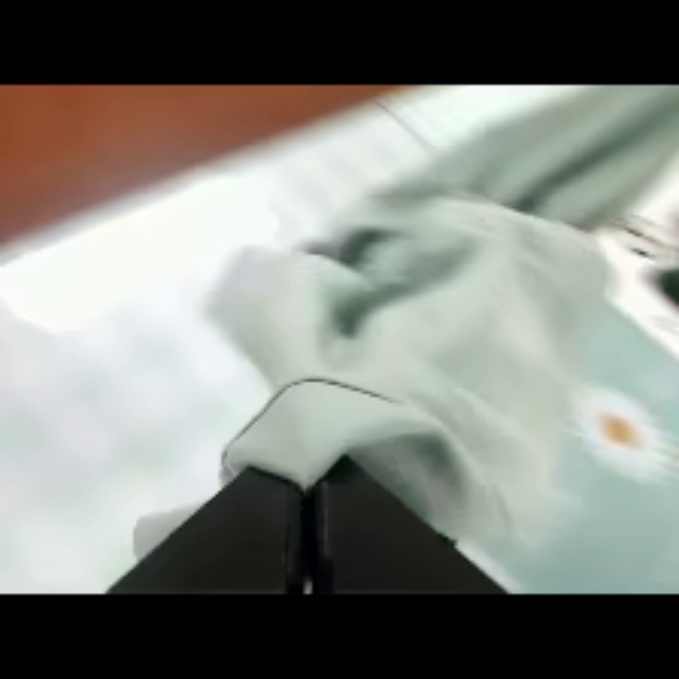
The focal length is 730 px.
Please determine whether the surface at (x=334, y=104) is closer to the camera than the surface at (x=83, y=259). True or false?
Answer: false
Please determine whether the surface at (x=216, y=256) is closer to the camera than the surface at (x=431, y=110). True or false?
Answer: true
Please determine whether the surface at (x=59, y=240) is closer to the camera than the surface at (x=319, y=165). True or false?
Answer: true
